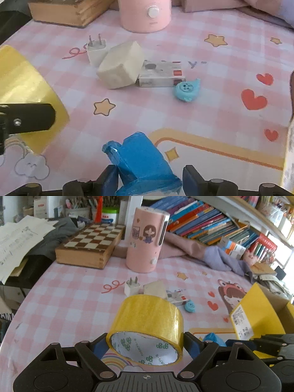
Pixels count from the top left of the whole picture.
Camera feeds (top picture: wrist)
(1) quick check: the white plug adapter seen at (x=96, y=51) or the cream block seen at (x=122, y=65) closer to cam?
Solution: The cream block, by the look of it.
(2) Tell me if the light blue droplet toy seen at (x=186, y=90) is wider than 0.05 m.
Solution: No
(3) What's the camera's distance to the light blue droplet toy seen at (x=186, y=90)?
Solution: Maybe 26 cm.
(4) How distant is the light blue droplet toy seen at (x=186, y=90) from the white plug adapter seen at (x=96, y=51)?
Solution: 13 cm
